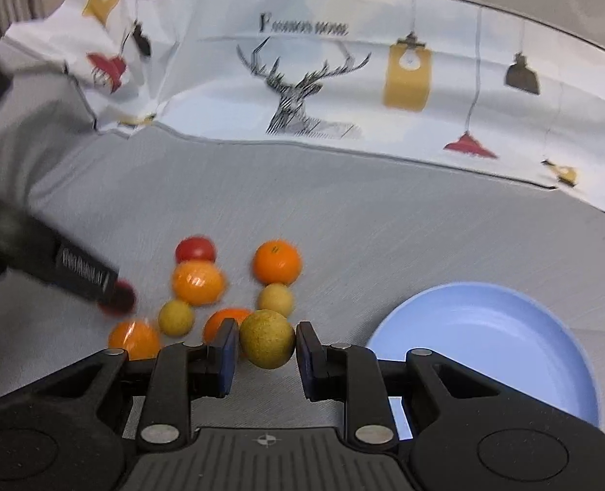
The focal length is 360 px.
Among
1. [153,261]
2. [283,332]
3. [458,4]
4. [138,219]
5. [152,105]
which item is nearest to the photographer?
[283,332]

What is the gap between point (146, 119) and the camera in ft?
1.587

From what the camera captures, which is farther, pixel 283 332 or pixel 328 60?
pixel 328 60

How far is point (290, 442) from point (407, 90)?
0.497 metres

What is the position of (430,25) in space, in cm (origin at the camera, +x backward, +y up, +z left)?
(-42.1, 30.6, -18.7)

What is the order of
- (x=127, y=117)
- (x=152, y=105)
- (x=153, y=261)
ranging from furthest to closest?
(x=152, y=105), (x=127, y=117), (x=153, y=261)

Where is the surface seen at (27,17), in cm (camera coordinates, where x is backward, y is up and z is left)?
(-59.9, 60.6, 69.9)

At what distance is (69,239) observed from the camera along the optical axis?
0.453 feet

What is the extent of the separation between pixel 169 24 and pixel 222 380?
562 millimetres

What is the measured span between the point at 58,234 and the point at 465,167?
43.1cm

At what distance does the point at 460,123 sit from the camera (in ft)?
1.526

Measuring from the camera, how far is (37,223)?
12.1 centimetres

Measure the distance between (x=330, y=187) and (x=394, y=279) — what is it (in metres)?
0.128

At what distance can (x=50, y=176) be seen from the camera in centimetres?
36.8

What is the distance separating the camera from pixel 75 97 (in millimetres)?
370

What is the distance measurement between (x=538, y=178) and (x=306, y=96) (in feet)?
1.116

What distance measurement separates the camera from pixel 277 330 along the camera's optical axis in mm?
132

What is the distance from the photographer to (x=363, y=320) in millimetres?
274

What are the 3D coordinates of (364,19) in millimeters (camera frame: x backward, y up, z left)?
(-436, 316, -94)

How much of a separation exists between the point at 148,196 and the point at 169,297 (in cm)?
13.7

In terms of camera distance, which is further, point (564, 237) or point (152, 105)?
point (152, 105)

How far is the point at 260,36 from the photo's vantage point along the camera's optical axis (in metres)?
0.468

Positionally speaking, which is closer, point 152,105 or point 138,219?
point 138,219
